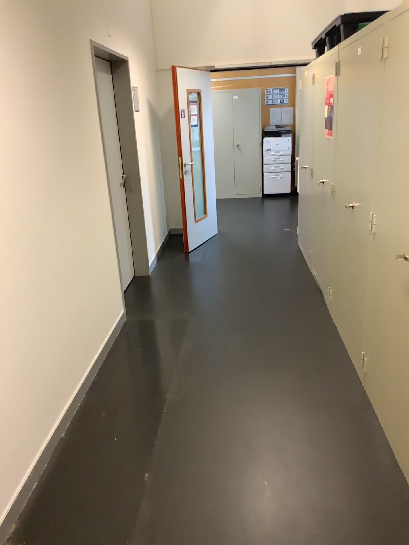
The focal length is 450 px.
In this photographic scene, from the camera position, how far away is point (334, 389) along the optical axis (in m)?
2.56

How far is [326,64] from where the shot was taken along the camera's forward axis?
3.34m

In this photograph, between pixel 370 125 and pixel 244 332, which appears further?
pixel 244 332

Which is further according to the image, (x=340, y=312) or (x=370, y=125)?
(x=340, y=312)

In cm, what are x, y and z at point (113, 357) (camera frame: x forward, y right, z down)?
(303, -61, 61)

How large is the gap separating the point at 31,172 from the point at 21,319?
2.17ft

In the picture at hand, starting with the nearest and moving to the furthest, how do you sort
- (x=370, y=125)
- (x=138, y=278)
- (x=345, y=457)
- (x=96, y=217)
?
(x=345, y=457), (x=370, y=125), (x=96, y=217), (x=138, y=278)

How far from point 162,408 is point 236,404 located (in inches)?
16.2

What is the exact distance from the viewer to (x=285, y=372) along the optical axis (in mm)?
2758

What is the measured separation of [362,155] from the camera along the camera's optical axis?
7.88 ft

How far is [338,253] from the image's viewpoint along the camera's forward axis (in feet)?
10.1

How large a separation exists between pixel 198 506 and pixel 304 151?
349 cm

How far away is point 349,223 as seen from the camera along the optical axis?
2.73m

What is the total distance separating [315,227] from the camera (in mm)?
4137

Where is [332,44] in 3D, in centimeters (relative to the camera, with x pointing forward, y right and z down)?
(344, 98, -168)

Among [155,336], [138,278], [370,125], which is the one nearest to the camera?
[370,125]

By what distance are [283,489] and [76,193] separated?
1.91 m

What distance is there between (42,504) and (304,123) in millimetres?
3772

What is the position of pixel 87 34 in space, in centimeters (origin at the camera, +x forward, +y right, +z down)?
(289, -74, -149)

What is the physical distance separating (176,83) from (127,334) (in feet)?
9.52

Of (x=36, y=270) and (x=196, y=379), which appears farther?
(x=196, y=379)

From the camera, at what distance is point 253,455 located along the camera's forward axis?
2.10 meters

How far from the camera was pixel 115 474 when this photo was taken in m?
2.04
